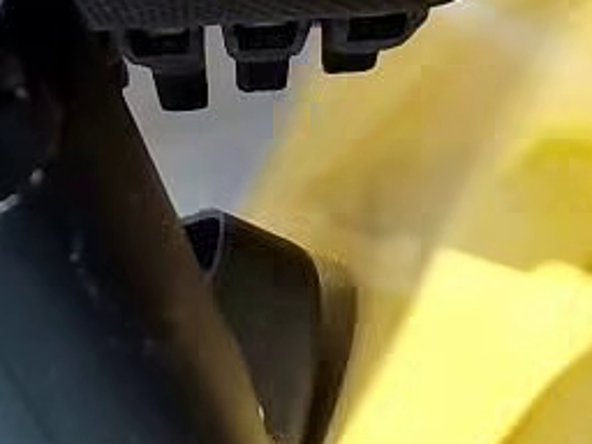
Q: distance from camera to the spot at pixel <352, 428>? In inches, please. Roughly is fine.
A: About 6 in.
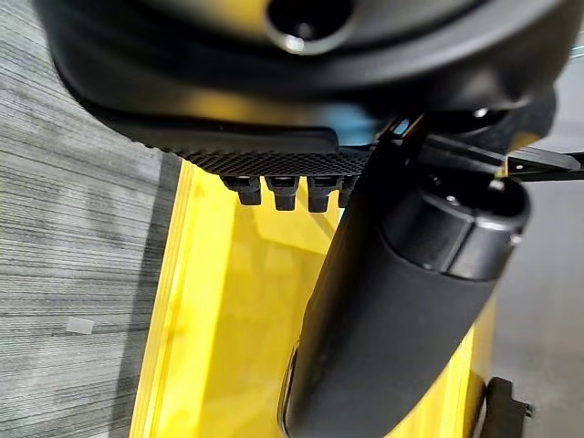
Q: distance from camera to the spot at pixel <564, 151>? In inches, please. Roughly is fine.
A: About 22 in.
